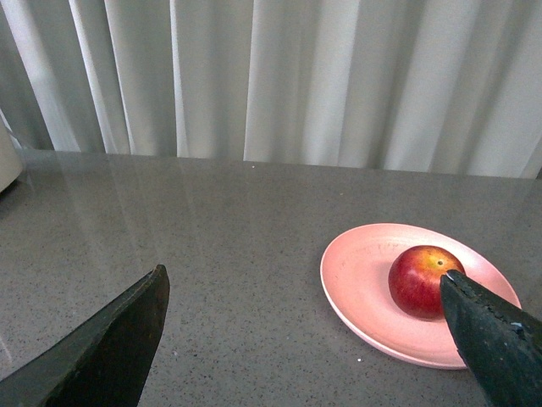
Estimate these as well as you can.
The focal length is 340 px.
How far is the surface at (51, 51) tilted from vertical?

~2 deg

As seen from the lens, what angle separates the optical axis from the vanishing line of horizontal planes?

~31 deg

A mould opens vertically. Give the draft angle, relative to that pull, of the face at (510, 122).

~3 deg

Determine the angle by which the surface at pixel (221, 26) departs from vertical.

~4 deg

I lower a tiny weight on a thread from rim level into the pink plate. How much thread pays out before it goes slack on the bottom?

~2.3 cm

